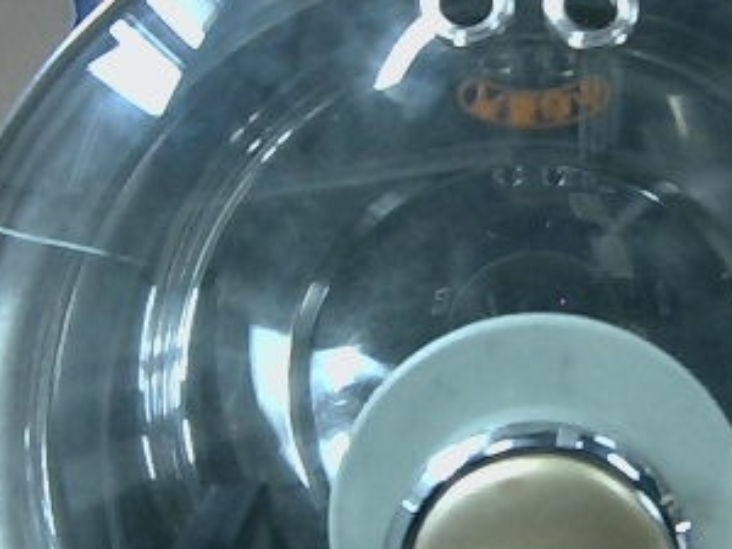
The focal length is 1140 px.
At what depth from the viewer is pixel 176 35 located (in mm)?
215

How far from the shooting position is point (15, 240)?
22.3 cm

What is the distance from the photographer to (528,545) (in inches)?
6.17

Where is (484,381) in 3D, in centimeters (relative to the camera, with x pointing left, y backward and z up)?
(-1.8, -17.2, -1.6)

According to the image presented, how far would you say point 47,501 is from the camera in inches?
9.13

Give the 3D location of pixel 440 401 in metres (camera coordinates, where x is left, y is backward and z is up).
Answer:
(-0.011, -0.175, -0.019)

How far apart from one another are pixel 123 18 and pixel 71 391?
0.072 m

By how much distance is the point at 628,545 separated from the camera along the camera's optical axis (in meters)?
0.154

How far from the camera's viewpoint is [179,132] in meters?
0.221

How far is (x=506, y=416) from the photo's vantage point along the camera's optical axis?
0.548 feet

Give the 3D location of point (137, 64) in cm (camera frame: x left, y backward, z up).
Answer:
(4.1, -21.6, 3.9)

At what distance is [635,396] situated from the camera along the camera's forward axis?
0.169m

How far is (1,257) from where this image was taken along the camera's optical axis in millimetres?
223
